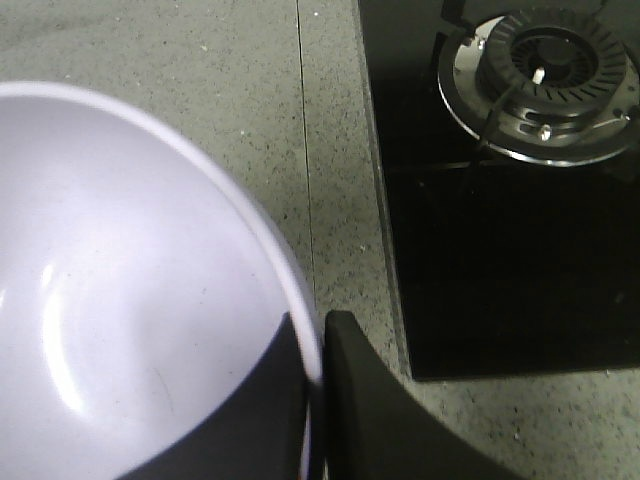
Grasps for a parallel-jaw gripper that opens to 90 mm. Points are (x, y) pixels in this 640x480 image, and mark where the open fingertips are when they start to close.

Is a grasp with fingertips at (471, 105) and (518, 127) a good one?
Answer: Yes

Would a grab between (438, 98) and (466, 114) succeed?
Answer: No

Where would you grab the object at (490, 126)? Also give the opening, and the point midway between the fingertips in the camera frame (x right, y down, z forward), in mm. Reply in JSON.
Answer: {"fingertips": [[477, 108], [510, 127]], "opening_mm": 29, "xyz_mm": [134, -82, 381]}

